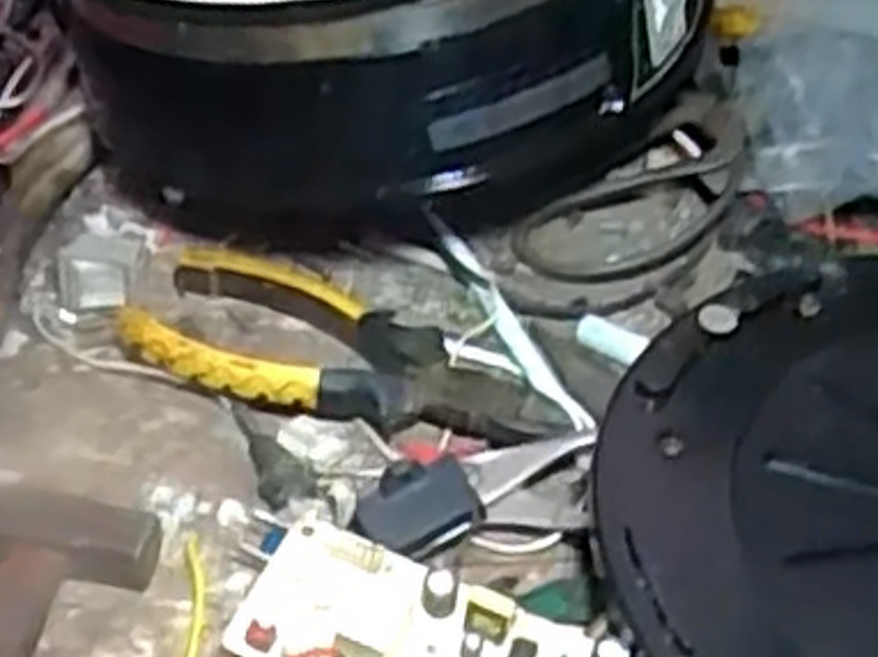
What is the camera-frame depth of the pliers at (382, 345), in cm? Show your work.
Edges: (121, 307), (561, 430)
Physical span across the view ~ 16.2 cm
Span in pixels = sqrt((561 - 121)**2 + (430 - 307)**2) = 457 px
Focal length ~ 1400 px
Depth = focal length * physical span / span in pixels = 1400 * 16.2 / 457 = 49.6 cm
